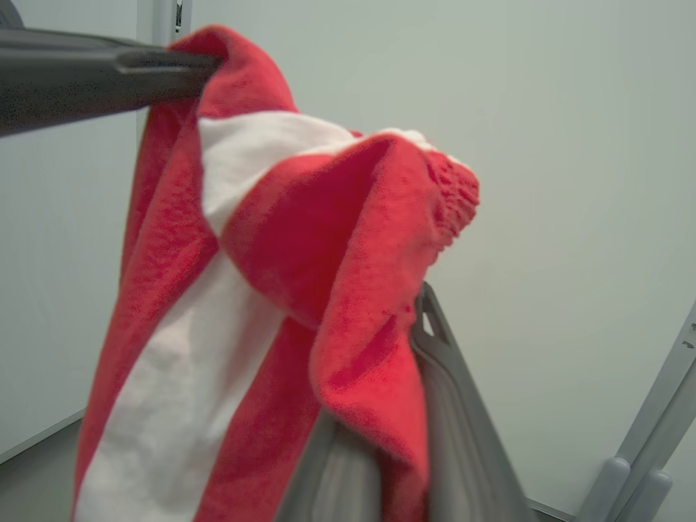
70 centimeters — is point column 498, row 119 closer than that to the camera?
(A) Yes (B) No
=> (A)
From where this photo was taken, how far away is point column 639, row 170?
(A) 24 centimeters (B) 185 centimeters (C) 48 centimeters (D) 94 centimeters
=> (C)
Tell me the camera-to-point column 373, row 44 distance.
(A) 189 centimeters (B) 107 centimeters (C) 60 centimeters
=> (C)
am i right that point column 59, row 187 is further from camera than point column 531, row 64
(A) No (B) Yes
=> (B)
